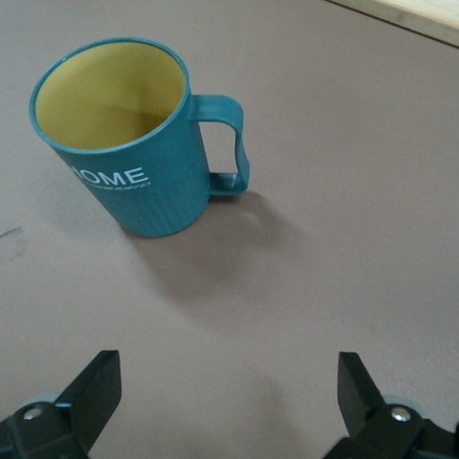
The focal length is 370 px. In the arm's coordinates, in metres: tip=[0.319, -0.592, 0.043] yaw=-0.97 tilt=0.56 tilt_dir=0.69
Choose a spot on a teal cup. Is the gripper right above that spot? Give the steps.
Teal cup: pixel (114, 107)
Spot straight below the gripper: (240, 384)
Gap right in the image ≈ -0.077 m
Gap up in the image ≈ 0.165 m
Image right, in the arm's axes = (cos(yaw), sin(yaw)) = (cos(-0.97), sin(-0.97)) = (0.565, -0.825)
Image up, in the arm's axes = (-sin(yaw), cos(yaw)) = (0.825, 0.565)
Move = gap right × image right + gap up × image up = -0.077 × (0.565, -0.825) + 0.165 × (0.825, 0.565) = (0.093, 0.157) m
New position = tip + move = (0.319, -0.592) + (0.093, 0.157) = (0.412, -0.435) m
Distance to move = √(0.093² + 0.157²) = 0.182 m
Lined up (within 0.02 m)? 0.182 ≥ 0.02, so no
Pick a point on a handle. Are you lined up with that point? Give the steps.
Handle: pixel (209, 109)
Spot straight below the gripper: (240, 384)
Gap right in the image ≈ -0.008 m
Gap up in the image ≈ 0.127 m
Image right, in the arm's axes = (cos(yaw), sin(yaw)) = (cos(-0.97), sin(-0.97)) = (0.565, -0.825)
Image up, in the arm's axes = (-sin(yaw), cos(yaw)) = (0.825, 0.565)
Move = gap right × image right + gap up × image up = -0.008 × (0.565, -0.825) + 0.127 × (0.825, 0.565) = (0.100, 0.078) m
New position = tip + move = (0.319, -0.592) + (0.100, 0.078) = (0.419, -0.514) m
Distance to move = √(0.100² + 0.078²) = 0.127 m
Lined up (within 0.02 m)? 0.127 ≥ 0.02, so no
